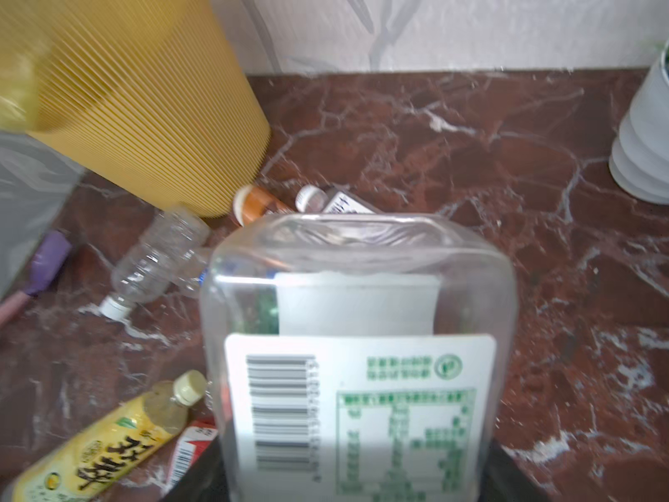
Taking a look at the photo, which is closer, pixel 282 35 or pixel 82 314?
pixel 82 314

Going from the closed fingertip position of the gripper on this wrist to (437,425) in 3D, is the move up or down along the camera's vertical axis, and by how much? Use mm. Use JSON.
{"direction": "up", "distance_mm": 17}

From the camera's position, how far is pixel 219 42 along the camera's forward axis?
35.5cm

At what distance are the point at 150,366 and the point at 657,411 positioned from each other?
1.784 ft

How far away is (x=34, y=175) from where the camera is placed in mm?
602

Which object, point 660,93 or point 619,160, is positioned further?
point 619,160

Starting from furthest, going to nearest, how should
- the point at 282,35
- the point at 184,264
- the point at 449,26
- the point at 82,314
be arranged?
the point at 282,35, the point at 82,314, the point at 449,26, the point at 184,264

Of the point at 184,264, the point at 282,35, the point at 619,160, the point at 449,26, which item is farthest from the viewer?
the point at 282,35

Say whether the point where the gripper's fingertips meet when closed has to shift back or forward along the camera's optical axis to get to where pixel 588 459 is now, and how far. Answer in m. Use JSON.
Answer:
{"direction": "forward", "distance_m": 0.135}

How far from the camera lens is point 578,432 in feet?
0.777

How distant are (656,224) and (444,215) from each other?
8.32 inches

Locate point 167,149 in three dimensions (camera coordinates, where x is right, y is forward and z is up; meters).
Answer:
(-0.189, 0.332, 0.108)

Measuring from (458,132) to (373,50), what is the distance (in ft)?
0.703

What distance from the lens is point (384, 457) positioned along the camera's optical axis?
0.199 feet

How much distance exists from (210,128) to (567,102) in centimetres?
46.3

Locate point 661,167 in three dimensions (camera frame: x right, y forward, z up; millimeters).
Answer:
(301, 244, 72)

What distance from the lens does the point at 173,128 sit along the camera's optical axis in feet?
1.062

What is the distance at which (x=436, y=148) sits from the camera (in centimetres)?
38.7

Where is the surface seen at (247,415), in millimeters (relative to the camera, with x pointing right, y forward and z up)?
(-18, 59, -32)

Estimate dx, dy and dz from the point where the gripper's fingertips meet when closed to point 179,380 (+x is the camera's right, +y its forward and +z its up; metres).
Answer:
(-0.172, 0.224, -0.082)

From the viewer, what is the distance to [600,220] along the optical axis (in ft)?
0.964

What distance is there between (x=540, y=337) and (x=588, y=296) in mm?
64

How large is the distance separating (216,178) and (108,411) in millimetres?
316

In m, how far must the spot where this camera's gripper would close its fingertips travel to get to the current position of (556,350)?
0.275

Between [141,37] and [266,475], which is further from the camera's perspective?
[141,37]

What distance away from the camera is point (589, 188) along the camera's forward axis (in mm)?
309

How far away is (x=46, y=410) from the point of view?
40.6cm
